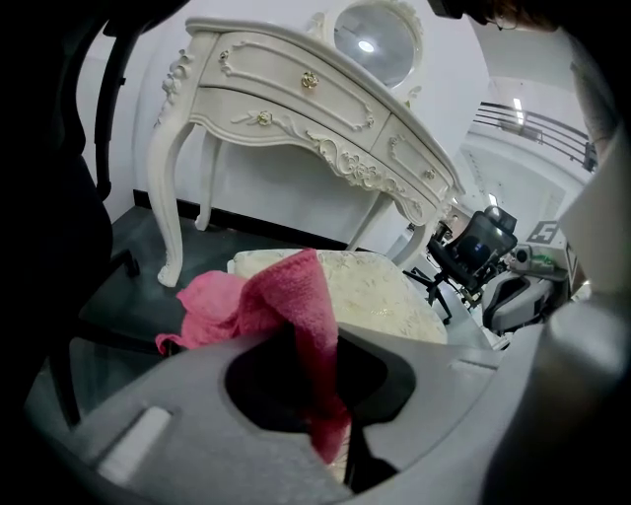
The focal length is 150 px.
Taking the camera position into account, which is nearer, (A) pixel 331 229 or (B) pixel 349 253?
(B) pixel 349 253

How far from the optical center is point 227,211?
0.760 metres

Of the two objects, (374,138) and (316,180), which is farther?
(316,180)

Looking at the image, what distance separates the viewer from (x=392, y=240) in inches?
45.75

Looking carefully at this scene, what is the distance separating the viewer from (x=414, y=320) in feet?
0.628

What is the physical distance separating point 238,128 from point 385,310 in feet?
1.284

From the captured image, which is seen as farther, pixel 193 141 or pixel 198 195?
pixel 198 195

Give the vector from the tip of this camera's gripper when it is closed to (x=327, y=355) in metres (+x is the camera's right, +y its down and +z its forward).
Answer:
(0.001, 0.017, -0.023)

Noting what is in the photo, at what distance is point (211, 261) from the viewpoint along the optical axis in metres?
0.608

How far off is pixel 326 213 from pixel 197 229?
75.6 cm

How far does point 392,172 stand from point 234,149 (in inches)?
27.00

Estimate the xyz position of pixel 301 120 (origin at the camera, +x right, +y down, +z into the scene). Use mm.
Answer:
(-26, -259, 242)

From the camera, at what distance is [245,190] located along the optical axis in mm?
717

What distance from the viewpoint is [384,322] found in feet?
0.535

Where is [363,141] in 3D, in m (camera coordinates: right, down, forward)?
(0.117, -0.259, 0.300)

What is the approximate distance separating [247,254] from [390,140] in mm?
420

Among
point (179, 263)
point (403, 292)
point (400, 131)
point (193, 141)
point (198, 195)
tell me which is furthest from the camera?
point (198, 195)

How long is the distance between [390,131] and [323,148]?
0.610ft

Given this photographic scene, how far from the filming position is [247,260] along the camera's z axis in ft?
0.519

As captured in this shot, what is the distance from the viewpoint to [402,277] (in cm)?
28.6

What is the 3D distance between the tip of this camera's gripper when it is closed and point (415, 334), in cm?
16.0

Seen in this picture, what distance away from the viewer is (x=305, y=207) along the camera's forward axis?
0.851 metres

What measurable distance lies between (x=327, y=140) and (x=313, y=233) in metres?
0.708

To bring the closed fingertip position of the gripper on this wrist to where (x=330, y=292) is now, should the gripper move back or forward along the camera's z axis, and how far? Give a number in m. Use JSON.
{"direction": "forward", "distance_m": 0.056}

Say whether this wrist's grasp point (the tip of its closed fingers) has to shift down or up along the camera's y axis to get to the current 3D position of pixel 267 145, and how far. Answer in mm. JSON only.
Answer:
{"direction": "up", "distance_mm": 265}

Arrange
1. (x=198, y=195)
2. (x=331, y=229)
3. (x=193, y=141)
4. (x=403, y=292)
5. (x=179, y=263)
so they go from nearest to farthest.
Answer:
1. (x=403, y=292)
2. (x=179, y=263)
3. (x=193, y=141)
4. (x=198, y=195)
5. (x=331, y=229)

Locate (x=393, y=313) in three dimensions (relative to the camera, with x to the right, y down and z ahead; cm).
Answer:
(11.1, 8.8, 18.3)
